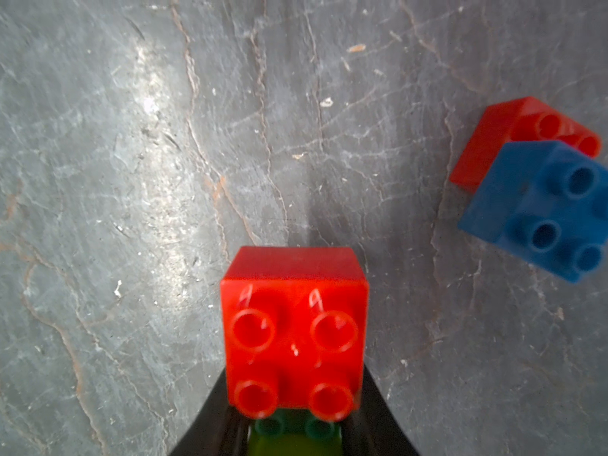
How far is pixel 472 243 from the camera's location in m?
0.122

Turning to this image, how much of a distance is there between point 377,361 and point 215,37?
15.6 centimetres

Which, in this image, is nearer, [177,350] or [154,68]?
[154,68]

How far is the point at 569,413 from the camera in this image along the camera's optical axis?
5.94 inches

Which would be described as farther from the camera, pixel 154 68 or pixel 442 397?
pixel 442 397

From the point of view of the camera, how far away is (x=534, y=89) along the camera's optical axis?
108 millimetres

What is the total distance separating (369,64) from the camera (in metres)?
0.101

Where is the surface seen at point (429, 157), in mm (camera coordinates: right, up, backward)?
(53, 28, -112)

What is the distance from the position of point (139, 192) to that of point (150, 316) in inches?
2.21

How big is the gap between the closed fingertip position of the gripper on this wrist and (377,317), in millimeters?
52

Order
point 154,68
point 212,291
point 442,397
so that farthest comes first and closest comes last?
point 442,397 → point 212,291 → point 154,68

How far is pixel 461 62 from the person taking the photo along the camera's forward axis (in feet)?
0.340

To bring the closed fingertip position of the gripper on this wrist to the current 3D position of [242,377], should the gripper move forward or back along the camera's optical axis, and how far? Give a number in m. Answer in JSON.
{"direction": "back", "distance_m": 0.037}

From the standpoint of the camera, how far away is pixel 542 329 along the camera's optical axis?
0.136 meters

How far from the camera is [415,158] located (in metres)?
0.111

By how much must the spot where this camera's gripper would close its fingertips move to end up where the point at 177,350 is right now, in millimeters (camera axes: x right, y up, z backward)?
(-59, -9, -30)

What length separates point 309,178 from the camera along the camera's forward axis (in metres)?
0.110

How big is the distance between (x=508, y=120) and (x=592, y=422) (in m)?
0.173

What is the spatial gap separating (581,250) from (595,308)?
0.087 meters

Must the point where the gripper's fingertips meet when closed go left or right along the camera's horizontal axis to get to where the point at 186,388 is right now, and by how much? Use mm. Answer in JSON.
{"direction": "left", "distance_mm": 57}

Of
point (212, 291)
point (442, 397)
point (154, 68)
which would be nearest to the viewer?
point (154, 68)

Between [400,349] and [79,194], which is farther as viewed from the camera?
[400,349]

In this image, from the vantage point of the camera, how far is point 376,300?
0.126 meters

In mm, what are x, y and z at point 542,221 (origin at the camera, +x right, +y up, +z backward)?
(68, 2, -76)

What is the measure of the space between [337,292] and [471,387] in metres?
0.136

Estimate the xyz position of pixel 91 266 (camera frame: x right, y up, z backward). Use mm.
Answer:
(-98, -16, -113)

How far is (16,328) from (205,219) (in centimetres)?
10.7
